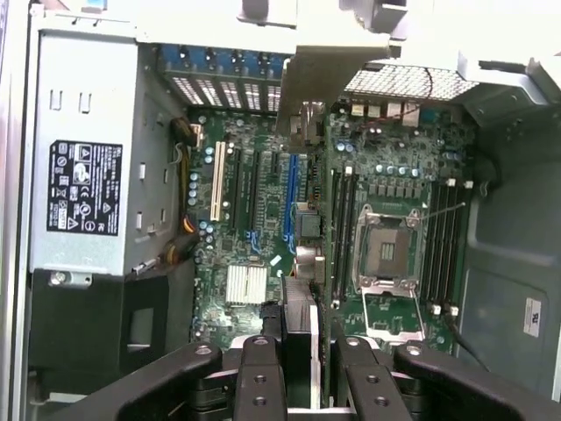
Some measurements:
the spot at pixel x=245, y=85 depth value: 0.295 meters
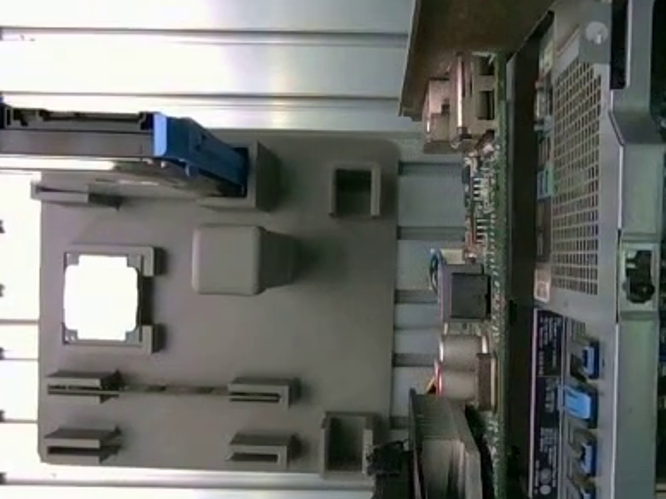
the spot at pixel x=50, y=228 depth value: 0.433 meters
